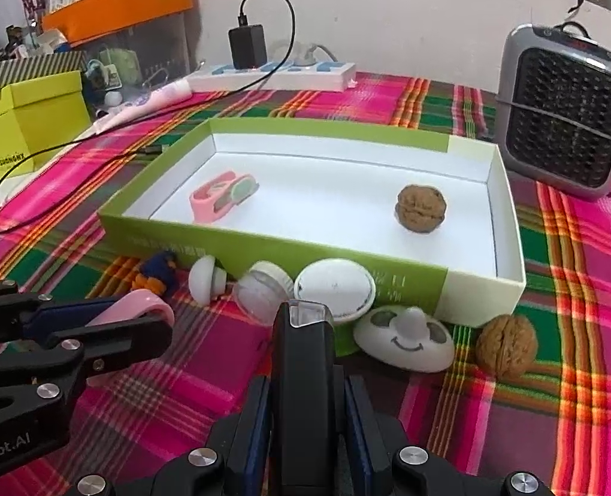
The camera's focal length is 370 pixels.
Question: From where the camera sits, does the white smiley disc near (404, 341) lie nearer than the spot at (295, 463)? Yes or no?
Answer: No.

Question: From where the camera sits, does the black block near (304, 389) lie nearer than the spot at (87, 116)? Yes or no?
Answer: Yes.

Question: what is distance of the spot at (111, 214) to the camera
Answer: Roughly 20.2 cm.

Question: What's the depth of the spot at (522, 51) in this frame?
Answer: Roughly 21.5 cm.

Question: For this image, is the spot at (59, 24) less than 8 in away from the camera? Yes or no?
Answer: No.

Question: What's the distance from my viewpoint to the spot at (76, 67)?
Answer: Roughly 45.6 cm.

